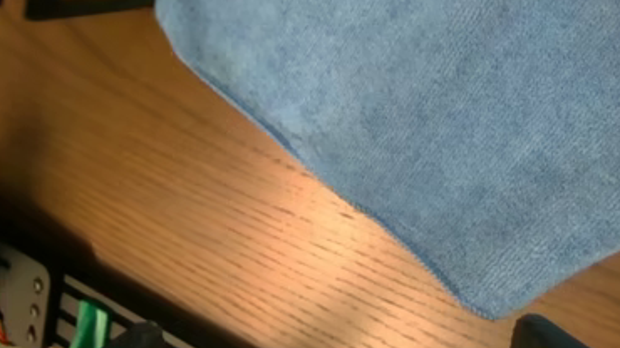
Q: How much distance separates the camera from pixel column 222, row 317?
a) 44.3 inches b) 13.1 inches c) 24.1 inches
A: b) 13.1 inches
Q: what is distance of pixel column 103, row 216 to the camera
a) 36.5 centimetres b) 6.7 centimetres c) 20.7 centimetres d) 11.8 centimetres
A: a) 36.5 centimetres
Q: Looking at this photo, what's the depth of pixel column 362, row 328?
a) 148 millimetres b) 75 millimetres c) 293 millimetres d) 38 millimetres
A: c) 293 millimetres
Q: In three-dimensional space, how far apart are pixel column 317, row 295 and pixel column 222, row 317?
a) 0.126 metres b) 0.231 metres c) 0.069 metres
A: c) 0.069 metres
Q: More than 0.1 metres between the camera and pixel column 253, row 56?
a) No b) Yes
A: b) Yes
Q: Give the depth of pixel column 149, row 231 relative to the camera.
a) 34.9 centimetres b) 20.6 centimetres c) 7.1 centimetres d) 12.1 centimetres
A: a) 34.9 centimetres
